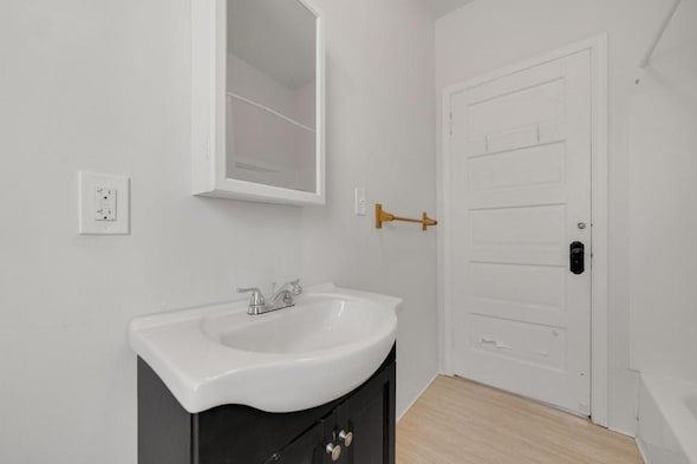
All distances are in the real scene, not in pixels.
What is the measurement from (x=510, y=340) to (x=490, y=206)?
845 millimetres

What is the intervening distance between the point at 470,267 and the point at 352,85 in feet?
4.46

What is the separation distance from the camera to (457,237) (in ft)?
6.48

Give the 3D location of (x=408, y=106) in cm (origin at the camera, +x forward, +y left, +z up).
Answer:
(172, -36, 75)

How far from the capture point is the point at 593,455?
1.29m

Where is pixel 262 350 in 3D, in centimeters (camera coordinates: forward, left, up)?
(74, 23, -31)

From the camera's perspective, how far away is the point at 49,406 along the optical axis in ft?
1.75

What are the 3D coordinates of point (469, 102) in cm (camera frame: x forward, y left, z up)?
(192, -81, 87)

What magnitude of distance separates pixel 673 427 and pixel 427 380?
1.08 m

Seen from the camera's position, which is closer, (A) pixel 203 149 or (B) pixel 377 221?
(A) pixel 203 149

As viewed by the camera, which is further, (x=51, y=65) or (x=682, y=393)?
(x=682, y=393)

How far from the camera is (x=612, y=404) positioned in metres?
1.48

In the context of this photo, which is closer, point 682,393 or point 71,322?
point 71,322

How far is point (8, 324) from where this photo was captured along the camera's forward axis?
49 cm

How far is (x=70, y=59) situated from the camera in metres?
0.56

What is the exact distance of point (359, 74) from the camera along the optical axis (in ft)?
4.36

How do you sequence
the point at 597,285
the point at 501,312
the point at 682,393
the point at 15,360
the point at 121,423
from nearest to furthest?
the point at 15,360 → the point at 121,423 → the point at 682,393 → the point at 597,285 → the point at 501,312

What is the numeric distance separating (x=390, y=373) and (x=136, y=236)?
0.76 meters

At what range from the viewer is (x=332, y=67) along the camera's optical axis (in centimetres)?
118

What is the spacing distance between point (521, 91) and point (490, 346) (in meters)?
1.59

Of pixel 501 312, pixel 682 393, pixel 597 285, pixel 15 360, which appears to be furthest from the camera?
pixel 501 312

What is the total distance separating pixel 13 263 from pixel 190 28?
0.67 m

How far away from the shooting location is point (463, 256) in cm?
195
